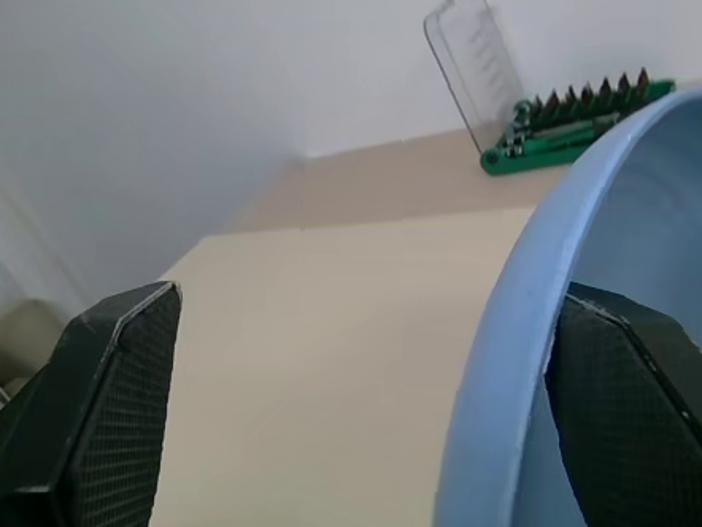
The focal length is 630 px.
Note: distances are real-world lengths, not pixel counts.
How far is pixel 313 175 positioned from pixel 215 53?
0.21 m

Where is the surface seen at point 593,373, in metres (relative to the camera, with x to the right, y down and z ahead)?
(0.030, 0.014, 0.081)

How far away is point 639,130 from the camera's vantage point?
10.8cm

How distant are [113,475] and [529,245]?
6.5 centimetres

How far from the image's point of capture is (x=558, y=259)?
3.48 inches

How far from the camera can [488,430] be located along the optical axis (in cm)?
8.1

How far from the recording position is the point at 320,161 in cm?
87.7

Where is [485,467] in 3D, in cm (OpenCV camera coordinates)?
(1.6, 2.5, 7.9)

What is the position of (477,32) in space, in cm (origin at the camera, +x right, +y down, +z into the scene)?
(12.7, -23.4, 64.8)

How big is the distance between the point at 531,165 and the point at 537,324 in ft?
1.74

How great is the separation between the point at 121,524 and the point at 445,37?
24.35 inches

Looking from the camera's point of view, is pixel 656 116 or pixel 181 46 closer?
pixel 656 116

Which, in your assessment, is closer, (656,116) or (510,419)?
(510,419)

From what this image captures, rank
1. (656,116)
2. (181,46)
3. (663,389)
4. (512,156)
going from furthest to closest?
1. (181,46)
2. (512,156)
3. (656,116)
4. (663,389)

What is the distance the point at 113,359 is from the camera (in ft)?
0.23

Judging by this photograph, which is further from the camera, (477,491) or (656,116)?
(656,116)

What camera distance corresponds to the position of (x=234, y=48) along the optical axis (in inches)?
32.22

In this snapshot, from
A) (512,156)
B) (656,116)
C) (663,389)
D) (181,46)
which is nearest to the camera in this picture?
(663,389)

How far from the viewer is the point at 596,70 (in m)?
0.64

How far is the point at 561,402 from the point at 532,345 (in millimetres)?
11

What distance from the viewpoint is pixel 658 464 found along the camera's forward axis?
0.07 metres

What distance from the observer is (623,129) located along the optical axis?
0.11m
